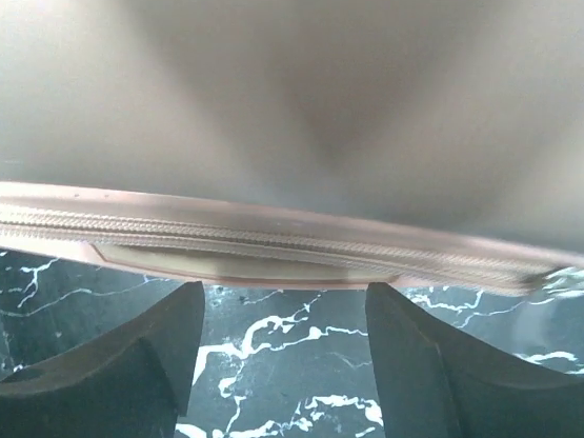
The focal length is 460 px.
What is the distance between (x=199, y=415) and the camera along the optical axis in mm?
256

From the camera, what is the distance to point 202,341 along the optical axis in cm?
25.3

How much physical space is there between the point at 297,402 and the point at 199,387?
5.6cm

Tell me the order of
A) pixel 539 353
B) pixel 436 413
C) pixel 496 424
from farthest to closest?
pixel 539 353
pixel 436 413
pixel 496 424

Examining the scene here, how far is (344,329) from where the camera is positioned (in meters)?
0.248

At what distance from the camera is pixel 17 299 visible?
0.258 m

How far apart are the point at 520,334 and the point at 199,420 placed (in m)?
0.185

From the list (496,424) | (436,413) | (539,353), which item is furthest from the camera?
(539,353)

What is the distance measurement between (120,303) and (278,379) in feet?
0.323

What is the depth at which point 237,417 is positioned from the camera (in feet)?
0.837

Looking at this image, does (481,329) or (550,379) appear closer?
(550,379)

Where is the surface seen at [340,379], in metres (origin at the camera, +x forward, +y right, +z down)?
(0.250, 0.027, 0.089)

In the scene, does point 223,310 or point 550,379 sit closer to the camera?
point 550,379

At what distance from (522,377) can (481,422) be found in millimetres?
13

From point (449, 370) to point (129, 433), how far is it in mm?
58

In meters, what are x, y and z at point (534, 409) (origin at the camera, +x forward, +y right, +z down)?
(0.048, 0.026, 0.020)

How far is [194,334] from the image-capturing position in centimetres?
13.8

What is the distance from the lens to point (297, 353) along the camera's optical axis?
0.251 metres

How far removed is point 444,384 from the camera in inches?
2.96

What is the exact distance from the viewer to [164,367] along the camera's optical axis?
0.103 meters

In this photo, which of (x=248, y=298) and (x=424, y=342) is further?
(x=248, y=298)

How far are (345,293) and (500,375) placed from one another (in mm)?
177

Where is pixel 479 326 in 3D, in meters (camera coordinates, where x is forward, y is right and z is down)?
(0.244, 0.101, 0.058)
